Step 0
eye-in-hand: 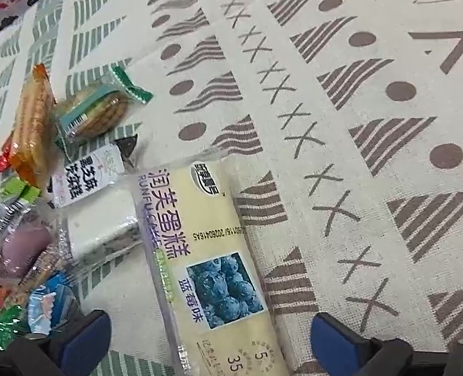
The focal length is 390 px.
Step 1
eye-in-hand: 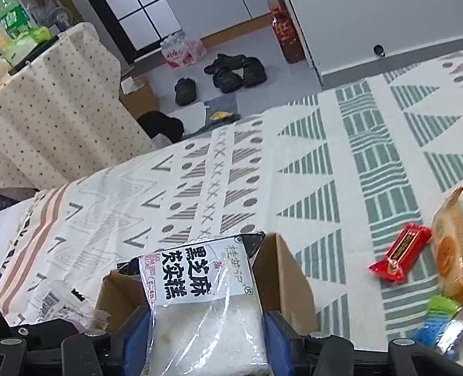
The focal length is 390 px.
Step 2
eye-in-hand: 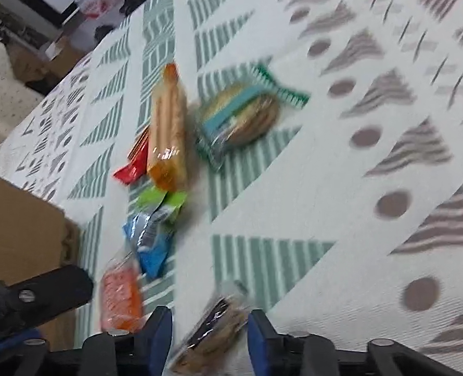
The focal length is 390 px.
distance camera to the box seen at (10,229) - 25.5 cm.
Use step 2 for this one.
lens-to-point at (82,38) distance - 225.4 cm.
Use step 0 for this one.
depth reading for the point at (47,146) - 25.8 cm.
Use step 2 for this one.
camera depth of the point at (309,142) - 21.8 cm.
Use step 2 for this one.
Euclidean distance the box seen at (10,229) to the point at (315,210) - 21.6 cm.
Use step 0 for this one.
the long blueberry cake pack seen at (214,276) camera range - 15.0 cm.
